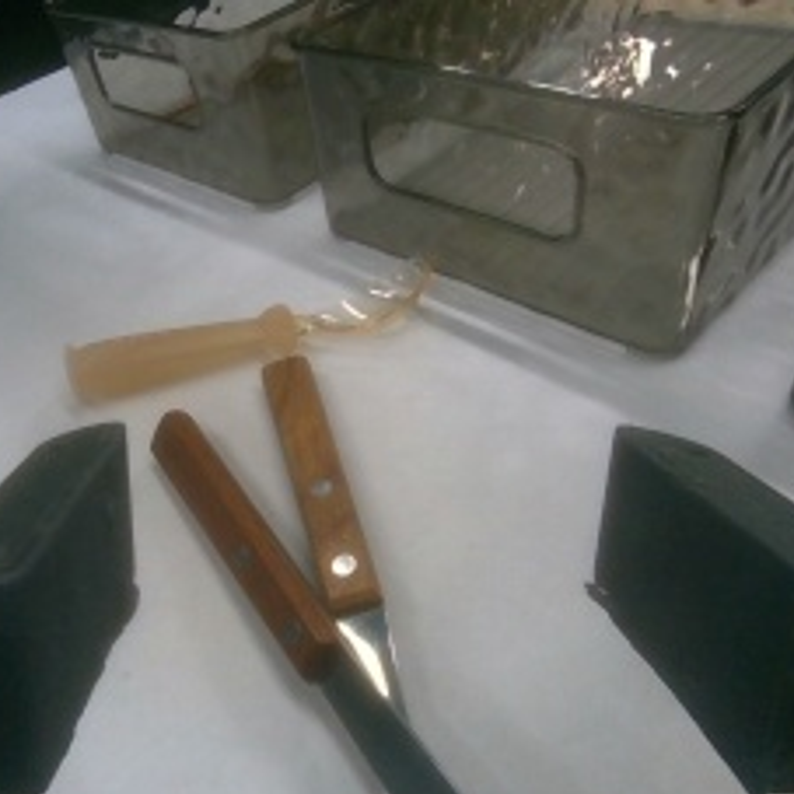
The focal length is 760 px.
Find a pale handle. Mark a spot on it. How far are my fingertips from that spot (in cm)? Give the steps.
Where the fingertips would meet: at (356, 464), depth ≈ 11.2 cm
Pale handle: at (124, 365), depth ≈ 26.0 cm
Ahead = object depth - fingertip depth = 26.0 - 11.2 = 14.8 cm
Right of the fingertips ≈ -6.8 cm
Down from the fingertips ≈ -2.5 cm
Total distance = sqrt(ahead^2 + right^2 + down^2) = sqrt(14.8^2 + (-6.8)^2 + (-2.5)^2) = 16.5 cm
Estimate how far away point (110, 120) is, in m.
0.40
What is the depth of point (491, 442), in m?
0.22
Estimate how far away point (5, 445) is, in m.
0.26
